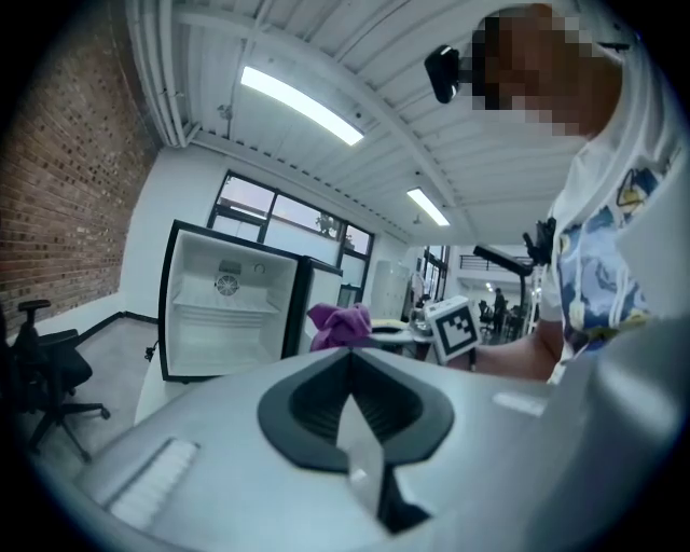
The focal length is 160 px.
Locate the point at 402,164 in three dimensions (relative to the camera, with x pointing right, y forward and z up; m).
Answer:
(0.722, 1.772, 1.371)

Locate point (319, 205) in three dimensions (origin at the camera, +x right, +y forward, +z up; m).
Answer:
(-0.482, 2.925, 1.279)

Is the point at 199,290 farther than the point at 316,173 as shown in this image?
No

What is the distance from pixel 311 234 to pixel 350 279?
1.30m

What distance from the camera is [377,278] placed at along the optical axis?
11.466ft

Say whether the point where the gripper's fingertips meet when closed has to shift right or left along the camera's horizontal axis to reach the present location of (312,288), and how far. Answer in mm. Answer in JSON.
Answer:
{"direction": "left", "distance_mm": 115}

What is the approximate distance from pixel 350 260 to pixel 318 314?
3.29 m

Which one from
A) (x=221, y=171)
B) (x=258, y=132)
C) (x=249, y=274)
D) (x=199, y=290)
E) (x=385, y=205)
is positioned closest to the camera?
(x=199, y=290)

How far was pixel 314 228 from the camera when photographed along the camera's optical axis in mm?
3001

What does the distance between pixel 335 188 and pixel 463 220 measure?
7.440ft

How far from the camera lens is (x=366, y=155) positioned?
176.9cm

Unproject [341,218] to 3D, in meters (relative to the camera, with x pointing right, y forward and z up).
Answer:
(-0.084, 3.289, 1.140)

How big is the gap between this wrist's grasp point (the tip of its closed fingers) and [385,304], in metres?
3.31

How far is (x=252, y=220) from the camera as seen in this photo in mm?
2301

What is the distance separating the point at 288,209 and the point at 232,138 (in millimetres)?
1419

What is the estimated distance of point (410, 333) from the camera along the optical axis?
9.23 inches

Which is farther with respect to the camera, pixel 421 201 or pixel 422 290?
pixel 422 290

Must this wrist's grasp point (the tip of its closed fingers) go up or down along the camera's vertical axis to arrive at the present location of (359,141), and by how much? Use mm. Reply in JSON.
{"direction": "up", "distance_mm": 1550}

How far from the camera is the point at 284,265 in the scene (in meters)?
0.55

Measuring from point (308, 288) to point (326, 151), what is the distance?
208.2cm

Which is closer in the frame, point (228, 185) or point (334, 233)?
point (228, 185)

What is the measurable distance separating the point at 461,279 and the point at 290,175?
477.4cm

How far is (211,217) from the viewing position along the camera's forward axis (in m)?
1.89

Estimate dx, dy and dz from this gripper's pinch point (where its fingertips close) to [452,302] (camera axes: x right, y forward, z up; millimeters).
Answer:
(142, 94, 12)

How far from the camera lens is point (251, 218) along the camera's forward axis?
229.4cm

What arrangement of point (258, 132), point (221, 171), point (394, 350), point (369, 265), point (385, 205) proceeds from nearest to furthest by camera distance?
1. point (394, 350)
2. point (258, 132)
3. point (221, 171)
4. point (385, 205)
5. point (369, 265)

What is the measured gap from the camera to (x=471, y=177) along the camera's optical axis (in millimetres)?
1564
